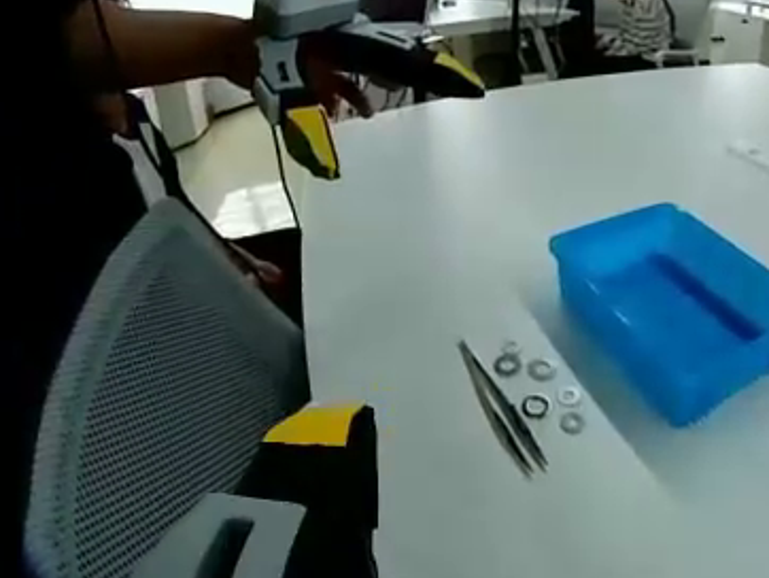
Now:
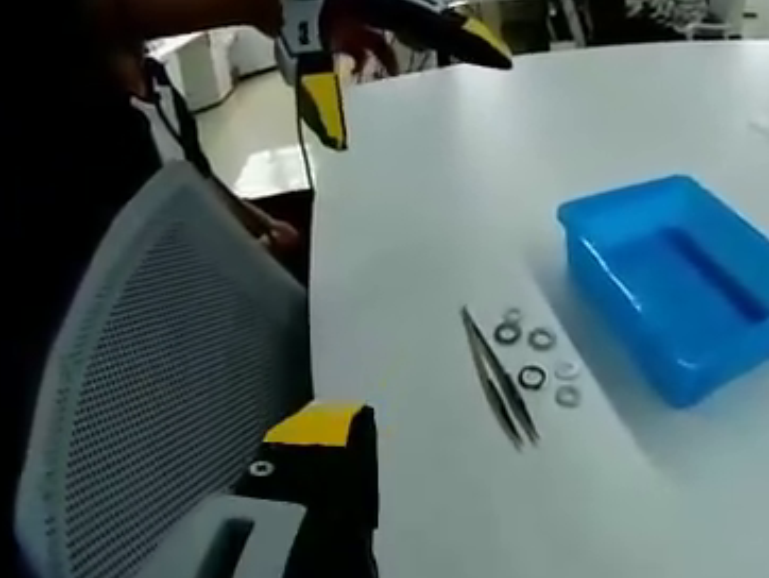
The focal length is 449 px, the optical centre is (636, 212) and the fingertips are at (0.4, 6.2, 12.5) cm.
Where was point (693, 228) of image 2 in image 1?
[681, 253]
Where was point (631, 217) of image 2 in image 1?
[621, 246]
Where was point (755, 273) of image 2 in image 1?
[744, 293]
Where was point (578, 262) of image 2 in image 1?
[572, 292]
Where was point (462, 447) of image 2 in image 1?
[466, 472]
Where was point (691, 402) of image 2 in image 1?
[690, 421]
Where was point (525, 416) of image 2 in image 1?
[532, 444]
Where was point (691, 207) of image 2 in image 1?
[678, 233]
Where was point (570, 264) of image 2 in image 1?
[564, 294]
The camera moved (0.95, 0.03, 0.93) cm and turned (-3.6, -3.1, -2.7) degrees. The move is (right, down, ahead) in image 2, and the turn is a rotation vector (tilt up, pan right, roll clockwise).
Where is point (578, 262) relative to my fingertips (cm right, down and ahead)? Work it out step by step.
In image 1: (572, 292)
Lens distortion: too large to triangulate
Depth by eye ≈ 32.2 cm
Right of the camera = (x - centre x) · depth / focal length = (578 - 636) · 32.2 / 449 = -4.2 cm
Down from the camera = (y - centre y) · depth / focal length = (262 - 212) · 32.2 / 449 = 3.6 cm
From the fingertips = (right, down, depth) - fingertips = (-4.2, 3.6, 32.2) - (0.4, 6.2, 12.5) = (-4.6, -2.6, 19.7) cm
Between the fingers? no
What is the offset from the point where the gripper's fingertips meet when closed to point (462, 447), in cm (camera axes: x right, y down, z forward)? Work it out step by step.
In image 1: (466, 472)
Lens distortion: too large to triangulate
Depth by eye ≈ 21.5 cm
Right of the camera ≈ -9.9 cm
Down from the camera ≈ 13.3 cm
From the fingertips = (right, down, depth) - fingertips = (-9.9, 13.3, 21.5) - (0.4, 6.2, 12.5) = (-10.3, 7.1, 9.0) cm
Between the fingers? no
